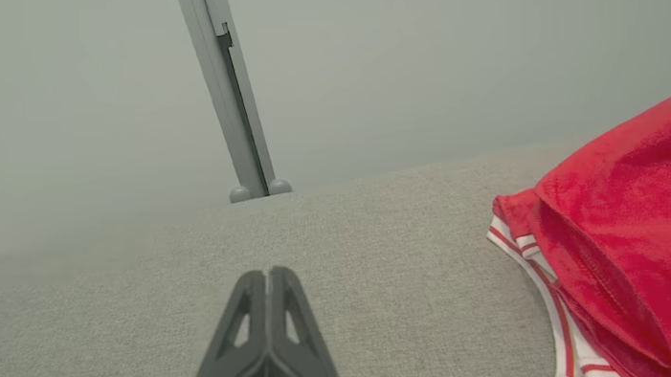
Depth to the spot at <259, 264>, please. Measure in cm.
36.0 cm

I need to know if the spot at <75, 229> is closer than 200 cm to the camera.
yes

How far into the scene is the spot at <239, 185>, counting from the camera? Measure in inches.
32.9 in

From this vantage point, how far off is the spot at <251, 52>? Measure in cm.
73.0 cm

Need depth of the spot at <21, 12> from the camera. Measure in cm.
68.3 cm

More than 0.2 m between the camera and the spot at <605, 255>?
yes

